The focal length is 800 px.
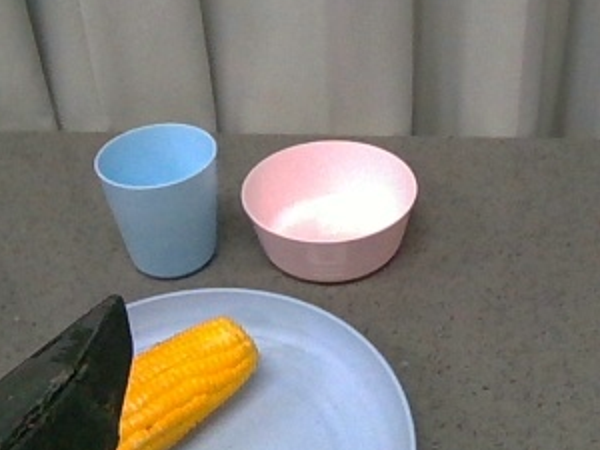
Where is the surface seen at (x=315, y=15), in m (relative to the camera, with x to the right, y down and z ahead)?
(0.012, -0.169, 0.628)

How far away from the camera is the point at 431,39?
659 mm

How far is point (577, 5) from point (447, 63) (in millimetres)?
121

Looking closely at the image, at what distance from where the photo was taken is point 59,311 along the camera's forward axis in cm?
53.6

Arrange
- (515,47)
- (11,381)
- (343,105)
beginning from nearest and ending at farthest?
(11,381)
(515,47)
(343,105)

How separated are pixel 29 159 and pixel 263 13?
23.3 cm

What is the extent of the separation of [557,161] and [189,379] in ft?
1.221

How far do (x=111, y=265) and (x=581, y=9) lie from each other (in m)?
0.427

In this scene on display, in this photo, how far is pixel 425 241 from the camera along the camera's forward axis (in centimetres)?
56.8

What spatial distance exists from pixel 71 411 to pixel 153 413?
0.329 m

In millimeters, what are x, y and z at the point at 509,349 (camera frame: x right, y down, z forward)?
(125, 74, 477)

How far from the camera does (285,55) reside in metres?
0.661

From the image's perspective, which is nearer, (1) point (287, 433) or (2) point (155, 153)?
(1) point (287, 433)

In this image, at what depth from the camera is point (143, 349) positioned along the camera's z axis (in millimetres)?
486

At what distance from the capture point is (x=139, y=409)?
402mm

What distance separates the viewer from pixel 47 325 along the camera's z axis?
526mm

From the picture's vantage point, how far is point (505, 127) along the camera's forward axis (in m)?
0.679

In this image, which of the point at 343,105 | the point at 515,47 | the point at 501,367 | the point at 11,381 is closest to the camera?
the point at 11,381

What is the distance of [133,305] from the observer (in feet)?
1.604

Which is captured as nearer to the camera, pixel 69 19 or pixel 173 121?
pixel 69 19

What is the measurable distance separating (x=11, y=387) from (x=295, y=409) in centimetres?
37.1

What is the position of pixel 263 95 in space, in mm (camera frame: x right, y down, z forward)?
(-32, -114, 693)

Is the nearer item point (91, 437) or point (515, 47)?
point (91, 437)
